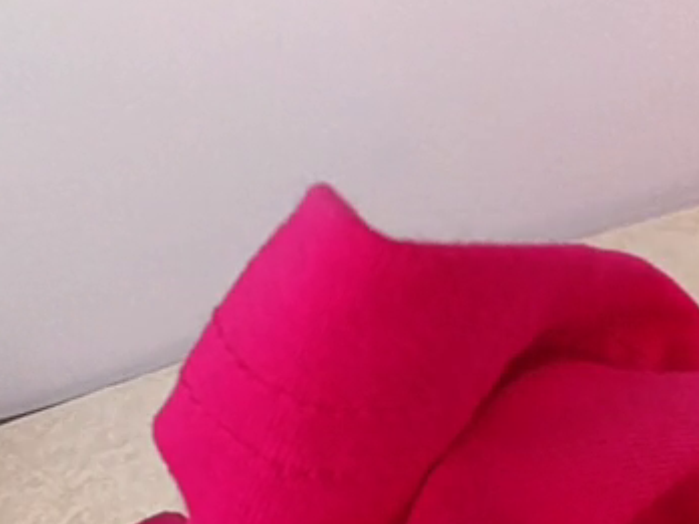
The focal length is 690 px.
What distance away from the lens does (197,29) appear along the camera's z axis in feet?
1.696

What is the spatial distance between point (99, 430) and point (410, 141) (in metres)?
0.505

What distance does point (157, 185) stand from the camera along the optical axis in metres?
0.627

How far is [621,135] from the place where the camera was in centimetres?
53.8

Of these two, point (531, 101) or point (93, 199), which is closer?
point (531, 101)

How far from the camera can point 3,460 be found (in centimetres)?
84.6

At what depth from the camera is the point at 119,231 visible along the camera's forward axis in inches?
26.44

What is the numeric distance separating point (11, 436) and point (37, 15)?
614 millimetres

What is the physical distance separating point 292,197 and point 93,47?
22.4 cm

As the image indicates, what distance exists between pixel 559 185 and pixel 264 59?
0.274 m

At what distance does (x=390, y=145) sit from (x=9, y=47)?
0.348 metres

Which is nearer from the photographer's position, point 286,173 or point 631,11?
point 631,11

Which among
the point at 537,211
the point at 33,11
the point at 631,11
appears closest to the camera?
the point at 631,11

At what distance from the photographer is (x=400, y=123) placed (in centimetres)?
55.9

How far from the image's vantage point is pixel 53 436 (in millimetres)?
815

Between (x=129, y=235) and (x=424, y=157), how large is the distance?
306 millimetres

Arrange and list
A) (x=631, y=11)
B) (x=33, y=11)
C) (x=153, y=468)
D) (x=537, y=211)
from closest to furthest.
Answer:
(x=631, y=11) → (x=33, y=11) → (x=537, y=211) → (x=153, y=468)

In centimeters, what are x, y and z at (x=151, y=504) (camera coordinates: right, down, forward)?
(-20.3, 23.7, 63.8)

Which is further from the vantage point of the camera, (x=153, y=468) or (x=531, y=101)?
(x=153, y=468)

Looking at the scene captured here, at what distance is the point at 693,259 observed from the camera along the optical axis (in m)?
0.522

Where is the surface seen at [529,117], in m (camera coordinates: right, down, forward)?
(0.144, -0.120, 0.541)

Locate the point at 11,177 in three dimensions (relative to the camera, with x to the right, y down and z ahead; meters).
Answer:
(-0.340, -0.090, 0.632)

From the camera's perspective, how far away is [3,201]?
25.79 inches
